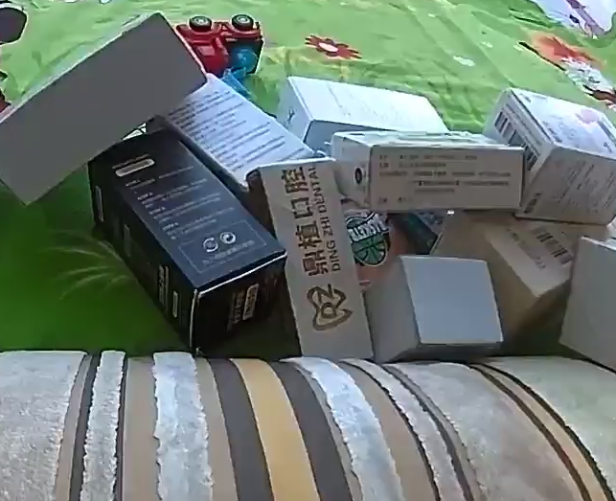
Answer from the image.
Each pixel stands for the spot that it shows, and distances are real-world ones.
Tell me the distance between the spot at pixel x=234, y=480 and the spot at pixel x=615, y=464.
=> 10.8 cm
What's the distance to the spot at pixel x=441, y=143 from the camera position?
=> 21.7 cm
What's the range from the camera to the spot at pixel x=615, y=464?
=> 14.3 cm
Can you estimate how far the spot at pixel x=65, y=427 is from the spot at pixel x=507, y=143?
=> 20.1 cm
